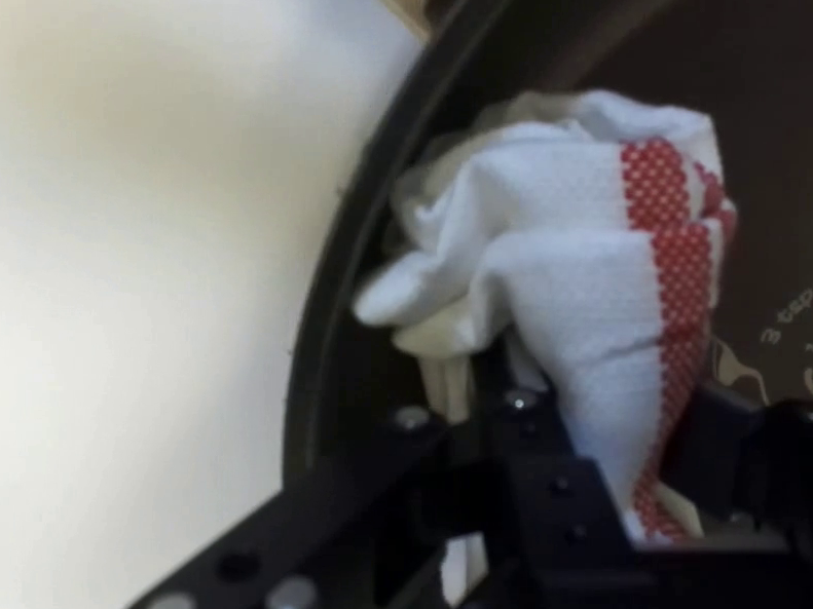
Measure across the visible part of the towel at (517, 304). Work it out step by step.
Real size ≈ 6.5 cm
Edges: (363, 286), (708, 327)
Size in pixels = √((708 − 363)² + (327 − 286)²) = 347 px
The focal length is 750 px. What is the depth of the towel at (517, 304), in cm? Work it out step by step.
Distance from the camera = focal length × real size ÷ size in pixels = 750 × 6.5 ÷ 347 = 14.0 cm
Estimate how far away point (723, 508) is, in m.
0.105
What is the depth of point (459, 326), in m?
0.145
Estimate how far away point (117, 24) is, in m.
0.170
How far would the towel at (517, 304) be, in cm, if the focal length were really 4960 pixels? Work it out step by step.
Distance from the camera = focal length × real size ÷ size in pixels = 4960 × 6.5 ÷ 347 = 92.9 cm
